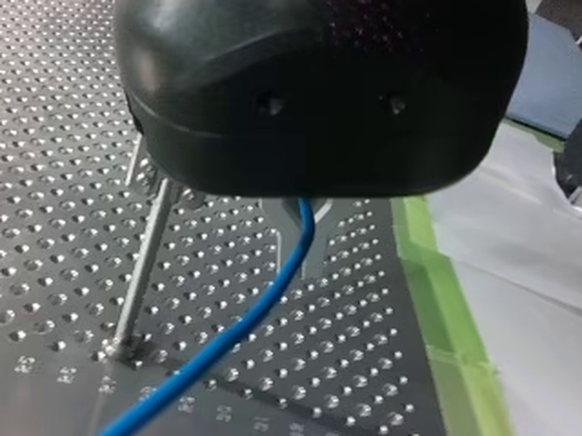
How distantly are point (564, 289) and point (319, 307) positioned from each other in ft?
0.931

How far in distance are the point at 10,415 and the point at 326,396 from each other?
6.45 inches

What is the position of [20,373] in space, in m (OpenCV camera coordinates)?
(-0.127, 0.073, 0.253)

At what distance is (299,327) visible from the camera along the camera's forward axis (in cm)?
34.8

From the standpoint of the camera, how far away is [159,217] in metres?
0.234

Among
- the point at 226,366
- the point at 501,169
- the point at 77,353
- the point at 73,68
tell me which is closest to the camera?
the point at 77,353

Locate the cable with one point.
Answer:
(233,331)

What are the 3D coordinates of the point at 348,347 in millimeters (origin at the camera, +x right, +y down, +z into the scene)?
(36, 83, 351)

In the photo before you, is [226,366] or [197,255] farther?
[197,255]

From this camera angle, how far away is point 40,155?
0.385 metres

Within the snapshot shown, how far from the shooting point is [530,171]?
30.63 inches

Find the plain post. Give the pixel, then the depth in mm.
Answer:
(142, 273), 252 mm

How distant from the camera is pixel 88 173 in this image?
39.1 cm

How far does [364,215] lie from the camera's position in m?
0.489

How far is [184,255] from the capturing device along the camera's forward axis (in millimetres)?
360

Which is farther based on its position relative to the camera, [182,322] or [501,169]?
[501,169]

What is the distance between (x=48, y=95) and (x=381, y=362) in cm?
33.6

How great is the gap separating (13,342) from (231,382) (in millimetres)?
113

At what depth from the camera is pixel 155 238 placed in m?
0.241
